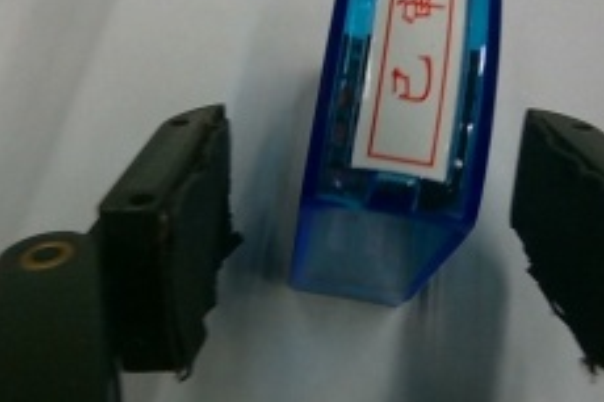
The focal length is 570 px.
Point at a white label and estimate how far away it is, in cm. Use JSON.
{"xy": [410, 85], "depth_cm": 6.1}
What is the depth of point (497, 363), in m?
0.105
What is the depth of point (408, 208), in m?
0.061
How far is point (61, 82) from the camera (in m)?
0.124
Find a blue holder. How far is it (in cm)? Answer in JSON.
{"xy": [400, 145], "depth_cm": 6.0}
